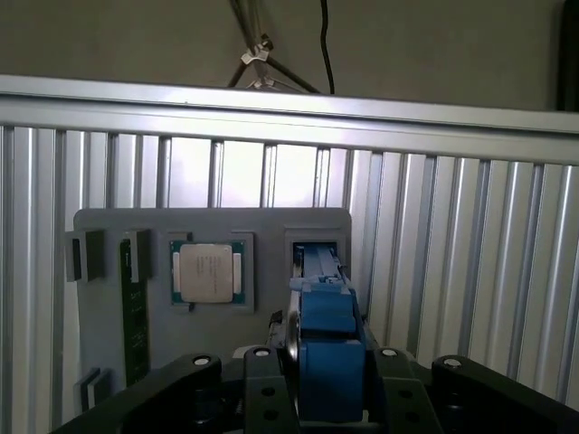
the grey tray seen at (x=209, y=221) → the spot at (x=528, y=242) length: 25 cm
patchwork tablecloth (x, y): patchwork tablecloth not visible
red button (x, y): not found
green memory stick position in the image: (x=137, y=316)
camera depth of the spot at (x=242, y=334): 27 cm
